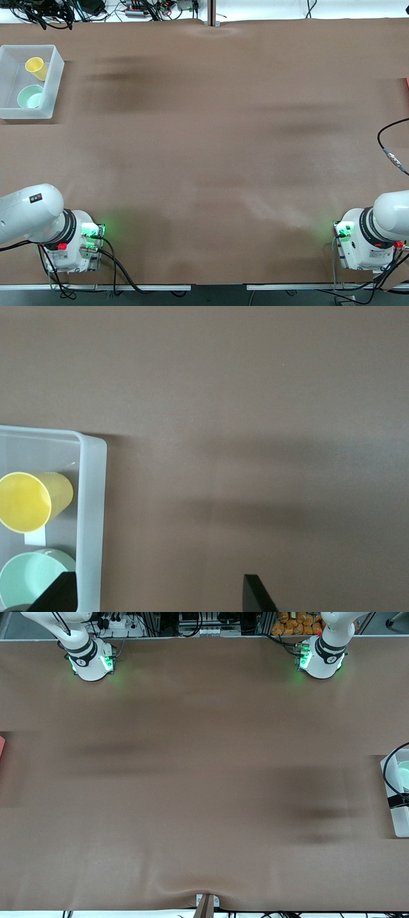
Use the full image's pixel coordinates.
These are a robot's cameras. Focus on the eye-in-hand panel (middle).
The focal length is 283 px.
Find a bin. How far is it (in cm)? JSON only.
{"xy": [90, 538], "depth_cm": 37.2}
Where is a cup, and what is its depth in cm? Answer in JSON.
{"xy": [31, 501], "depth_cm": 39.4}
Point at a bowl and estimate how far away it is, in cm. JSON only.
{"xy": [31, 575], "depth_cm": 45.2}
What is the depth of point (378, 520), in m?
0.389
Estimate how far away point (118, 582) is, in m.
0.442
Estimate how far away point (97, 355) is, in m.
0.392
